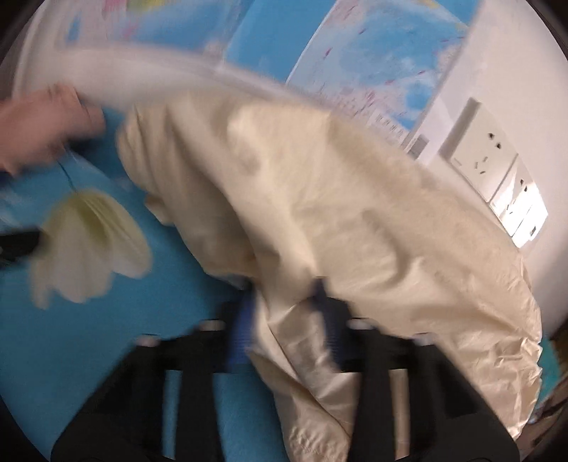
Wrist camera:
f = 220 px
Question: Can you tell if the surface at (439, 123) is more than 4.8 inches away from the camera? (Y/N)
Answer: Y

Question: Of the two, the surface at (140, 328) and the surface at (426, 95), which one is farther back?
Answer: surface at (426, 95)

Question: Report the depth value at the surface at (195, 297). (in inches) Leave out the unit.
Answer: 6.0

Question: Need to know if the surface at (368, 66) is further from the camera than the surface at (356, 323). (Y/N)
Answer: Y

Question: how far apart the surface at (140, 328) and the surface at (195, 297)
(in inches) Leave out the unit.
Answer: 2.0

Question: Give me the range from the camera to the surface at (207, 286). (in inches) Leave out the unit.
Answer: 6.4

